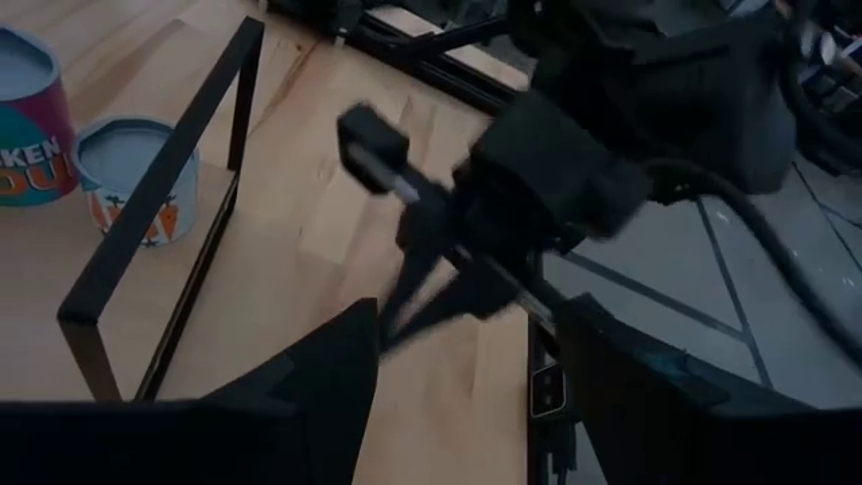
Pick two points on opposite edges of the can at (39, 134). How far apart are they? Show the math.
True size ≈ 9.9 cm
Edge pixels: (39, 41), (39, 204)
Size in pixels = 204 − 41 = 163 px
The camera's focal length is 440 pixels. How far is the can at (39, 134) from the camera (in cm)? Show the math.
Depth = focal length × true size / size in pixels = 440 × 9.9 / 163 = 26.7 cm
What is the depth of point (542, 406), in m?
0.371
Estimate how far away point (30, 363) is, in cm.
23.1
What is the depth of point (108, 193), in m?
0.249
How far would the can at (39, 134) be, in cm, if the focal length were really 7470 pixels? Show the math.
Depth = focal length × true size / size in pixels = 7470 × 9.9 / 163 = 453.7 cm
